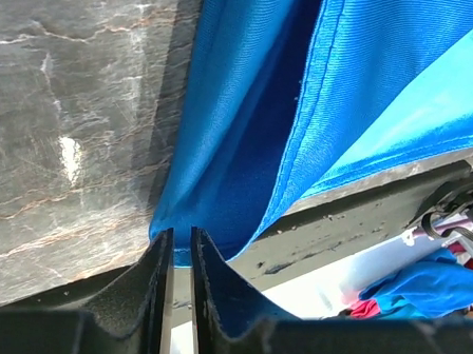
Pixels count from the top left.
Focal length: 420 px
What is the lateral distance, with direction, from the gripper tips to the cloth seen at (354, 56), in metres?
right by 0.049
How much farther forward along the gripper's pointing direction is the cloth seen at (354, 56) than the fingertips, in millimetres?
21
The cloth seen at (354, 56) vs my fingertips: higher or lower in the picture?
higher
